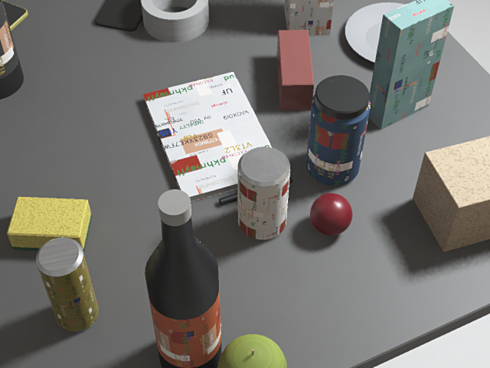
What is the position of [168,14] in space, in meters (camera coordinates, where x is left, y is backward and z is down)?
(0.125, -1.301, -0.276)

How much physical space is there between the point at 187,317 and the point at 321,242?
11.90 inches

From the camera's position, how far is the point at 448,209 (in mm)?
1022

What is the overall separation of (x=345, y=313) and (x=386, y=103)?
328 millimetres

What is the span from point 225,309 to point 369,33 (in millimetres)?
574

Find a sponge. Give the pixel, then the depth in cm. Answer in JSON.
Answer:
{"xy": [48, 221], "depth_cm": 105.1}

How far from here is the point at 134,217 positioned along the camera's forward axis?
1.102 m

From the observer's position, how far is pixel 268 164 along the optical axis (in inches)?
39.49

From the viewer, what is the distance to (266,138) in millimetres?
1176

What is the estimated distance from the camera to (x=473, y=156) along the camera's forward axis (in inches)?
41.13

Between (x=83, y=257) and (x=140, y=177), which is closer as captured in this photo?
(x=83, y=257)

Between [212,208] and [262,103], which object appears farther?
[262,103]

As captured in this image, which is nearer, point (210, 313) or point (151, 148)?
point (210, 313)

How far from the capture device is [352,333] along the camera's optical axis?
99.1 cm

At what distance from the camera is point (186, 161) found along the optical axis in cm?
114.8

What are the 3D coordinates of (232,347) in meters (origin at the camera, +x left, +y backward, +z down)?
(0.014, -0.906, 0.185)

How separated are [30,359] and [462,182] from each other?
579 millimetres

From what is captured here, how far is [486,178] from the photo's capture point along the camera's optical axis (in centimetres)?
102.1
